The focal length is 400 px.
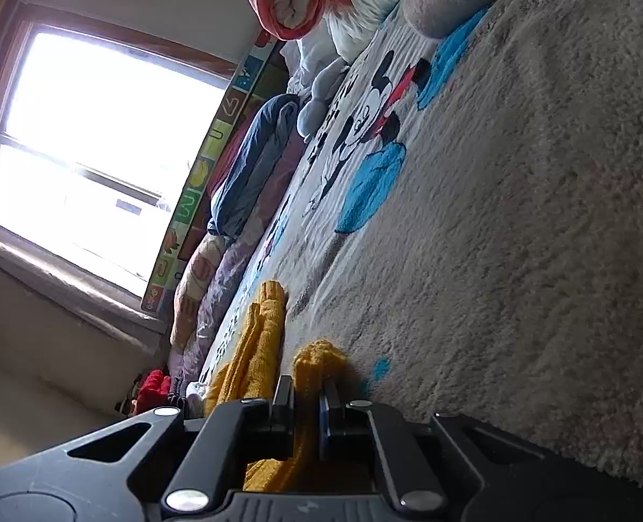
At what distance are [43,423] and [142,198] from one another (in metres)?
1.548

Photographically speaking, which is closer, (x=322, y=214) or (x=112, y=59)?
(x=322, y=214)

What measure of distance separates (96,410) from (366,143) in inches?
103.62

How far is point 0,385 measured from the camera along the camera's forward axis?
6.225ft

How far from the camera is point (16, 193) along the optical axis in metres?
1.805

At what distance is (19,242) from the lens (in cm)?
180.7

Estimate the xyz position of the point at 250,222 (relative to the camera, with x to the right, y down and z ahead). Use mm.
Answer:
(-243, -136, 1367)

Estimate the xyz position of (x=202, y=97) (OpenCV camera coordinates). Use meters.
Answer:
(-0.566, -0.803, 1.765)

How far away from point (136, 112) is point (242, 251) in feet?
3.410

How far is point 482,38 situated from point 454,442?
0.586 ft

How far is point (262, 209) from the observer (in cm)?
133.6

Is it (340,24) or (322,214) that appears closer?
(322,214)

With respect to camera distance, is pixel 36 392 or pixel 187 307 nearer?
pixel 187 307

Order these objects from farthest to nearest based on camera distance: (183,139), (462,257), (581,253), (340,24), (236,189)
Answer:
(183,139)
(236,189)
(340,24)
(462,257)
(581,253)

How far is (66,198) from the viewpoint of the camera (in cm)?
184.9

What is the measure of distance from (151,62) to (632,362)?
2.110 metres

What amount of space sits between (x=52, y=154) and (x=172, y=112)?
29.19 inches

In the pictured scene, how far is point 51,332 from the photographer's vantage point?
1963mm

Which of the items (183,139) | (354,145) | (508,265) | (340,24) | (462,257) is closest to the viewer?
(508,265)

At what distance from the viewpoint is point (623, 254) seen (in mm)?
63

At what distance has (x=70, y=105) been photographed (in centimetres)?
169.7

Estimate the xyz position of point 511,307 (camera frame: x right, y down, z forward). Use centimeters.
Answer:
(4.7, 1.1, 9.1)

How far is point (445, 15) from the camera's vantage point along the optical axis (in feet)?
0.656
